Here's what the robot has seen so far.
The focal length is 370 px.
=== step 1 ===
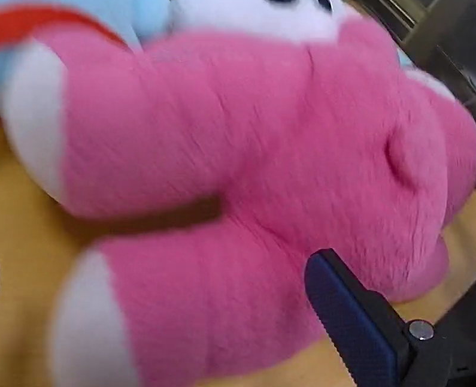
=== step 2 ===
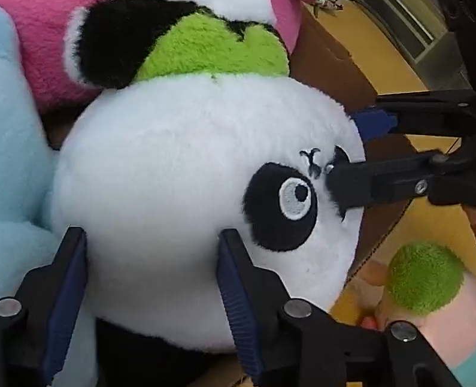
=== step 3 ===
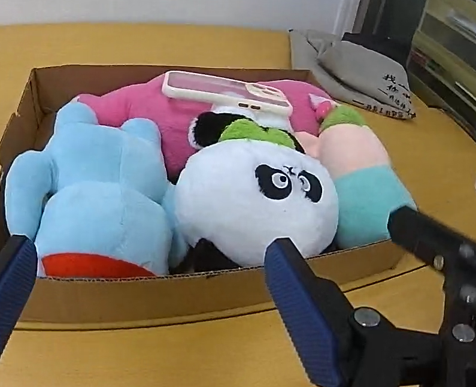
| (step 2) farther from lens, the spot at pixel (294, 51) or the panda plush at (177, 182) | the spot at pixel (294, 51) |
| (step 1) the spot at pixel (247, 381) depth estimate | 19.1 centimeters |
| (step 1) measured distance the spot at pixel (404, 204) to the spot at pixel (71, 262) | 16.5 centimeters |
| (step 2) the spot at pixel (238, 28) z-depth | 15.6 centimeters |
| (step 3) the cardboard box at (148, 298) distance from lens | 29.2 centimeters |
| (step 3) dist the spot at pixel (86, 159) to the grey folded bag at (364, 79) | 66.1 centimeters |
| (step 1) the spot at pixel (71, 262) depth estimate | 17.6 centimeters |
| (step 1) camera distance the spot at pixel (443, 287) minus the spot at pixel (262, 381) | 15.3 centimeters |
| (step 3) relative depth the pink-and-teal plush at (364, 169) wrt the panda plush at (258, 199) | 8.6 centimeters |
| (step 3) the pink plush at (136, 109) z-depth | 41.9 centimeters |
